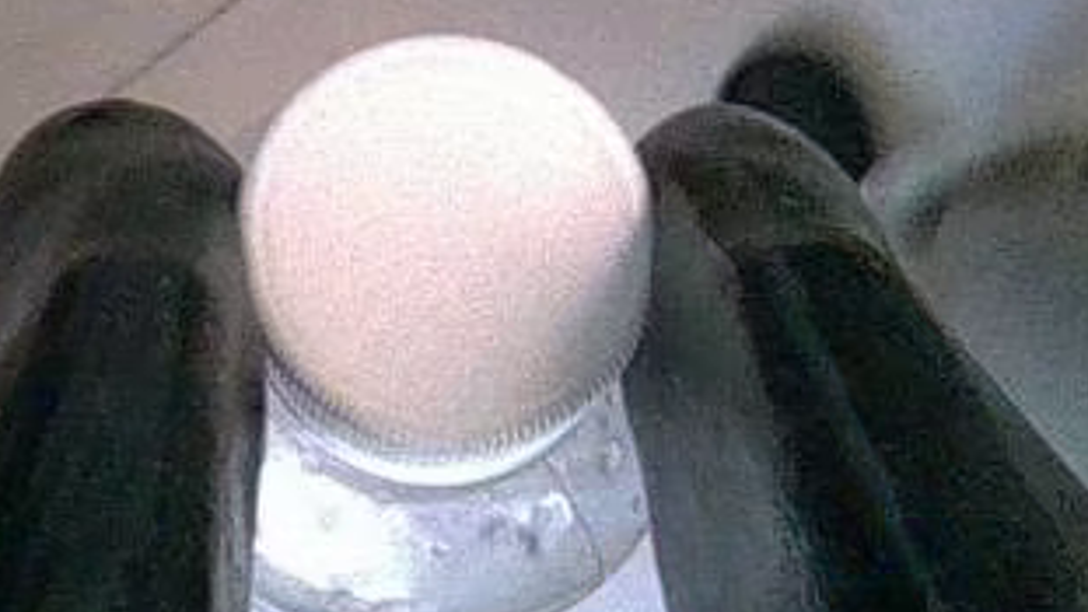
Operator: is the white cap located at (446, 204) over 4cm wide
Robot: no
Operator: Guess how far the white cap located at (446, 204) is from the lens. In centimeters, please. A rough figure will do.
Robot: around 9cm
